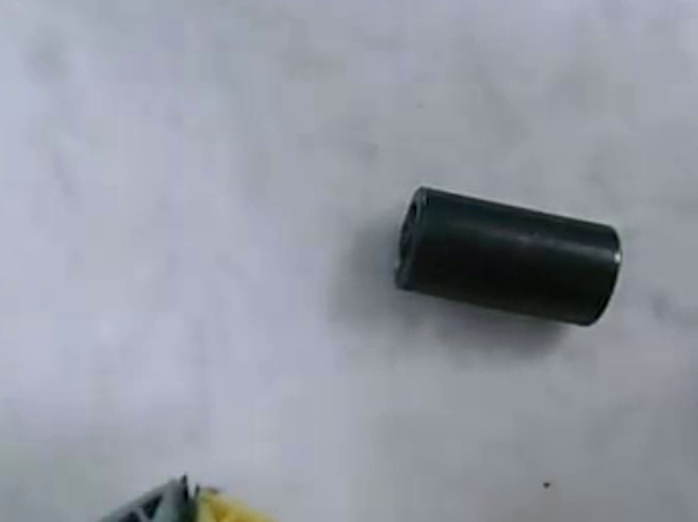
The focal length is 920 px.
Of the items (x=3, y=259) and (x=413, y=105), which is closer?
(x=3, y=259)

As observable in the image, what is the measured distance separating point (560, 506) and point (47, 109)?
0.370 feet

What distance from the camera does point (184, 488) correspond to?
0.12 metres

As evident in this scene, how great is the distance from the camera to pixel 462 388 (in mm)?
158

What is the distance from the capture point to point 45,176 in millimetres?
160

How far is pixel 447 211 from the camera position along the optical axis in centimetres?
15.2

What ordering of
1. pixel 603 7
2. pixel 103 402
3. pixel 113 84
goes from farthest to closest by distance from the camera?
pixel 603 7, pixel 113 84, pixel 103 402

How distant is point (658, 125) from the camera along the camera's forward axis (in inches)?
7.16

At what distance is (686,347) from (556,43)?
0.205 feet

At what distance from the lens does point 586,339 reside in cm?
16.5

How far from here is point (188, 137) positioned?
16.6 cm

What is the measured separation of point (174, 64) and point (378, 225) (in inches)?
1.91

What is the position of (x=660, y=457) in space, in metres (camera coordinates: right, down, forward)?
(0.052, 0.033, 0.160)

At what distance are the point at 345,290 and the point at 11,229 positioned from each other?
59 millimetres

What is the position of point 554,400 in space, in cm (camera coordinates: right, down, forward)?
(3.5, 2.4, 16.0)

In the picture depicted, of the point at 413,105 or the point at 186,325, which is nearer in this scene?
the point at 186,325

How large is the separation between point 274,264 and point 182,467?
39mm

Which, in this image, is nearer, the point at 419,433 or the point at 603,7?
the point at 419,433

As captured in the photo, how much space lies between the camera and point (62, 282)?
15.4cm

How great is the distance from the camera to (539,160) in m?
0.18

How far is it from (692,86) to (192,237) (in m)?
0.10

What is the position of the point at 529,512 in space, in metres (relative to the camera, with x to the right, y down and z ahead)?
(0.029, 0.041, 0.153)

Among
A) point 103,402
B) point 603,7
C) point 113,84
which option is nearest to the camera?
point 103,402
